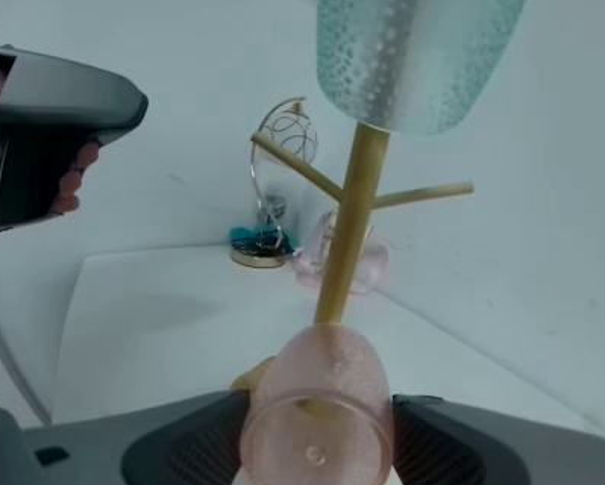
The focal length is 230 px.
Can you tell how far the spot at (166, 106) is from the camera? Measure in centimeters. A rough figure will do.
47 centimeters

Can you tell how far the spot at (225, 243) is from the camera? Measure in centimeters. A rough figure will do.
66 centimeters

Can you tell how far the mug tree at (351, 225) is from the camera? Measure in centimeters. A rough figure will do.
14 centimeters

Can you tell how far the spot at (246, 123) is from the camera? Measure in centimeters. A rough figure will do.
59 centimeters

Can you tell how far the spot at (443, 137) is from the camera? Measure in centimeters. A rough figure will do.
41 centimeters

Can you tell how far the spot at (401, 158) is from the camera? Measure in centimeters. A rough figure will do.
49 centimeters

